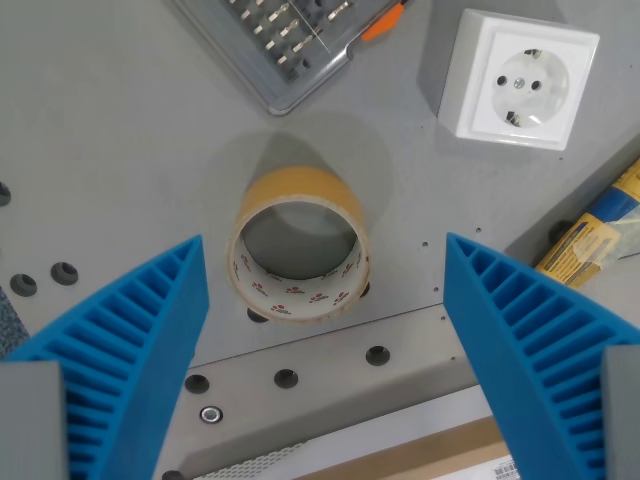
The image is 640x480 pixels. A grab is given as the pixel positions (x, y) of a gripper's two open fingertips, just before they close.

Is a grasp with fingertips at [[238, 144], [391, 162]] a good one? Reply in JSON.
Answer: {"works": false, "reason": "slips"}

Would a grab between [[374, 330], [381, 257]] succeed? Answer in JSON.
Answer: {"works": false, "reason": "finger_hits_object"}

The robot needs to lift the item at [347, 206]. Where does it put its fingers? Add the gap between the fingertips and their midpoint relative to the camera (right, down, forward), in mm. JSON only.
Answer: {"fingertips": [[337, 243], [385, 244]], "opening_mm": 30, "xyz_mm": [24, -2, 380]}

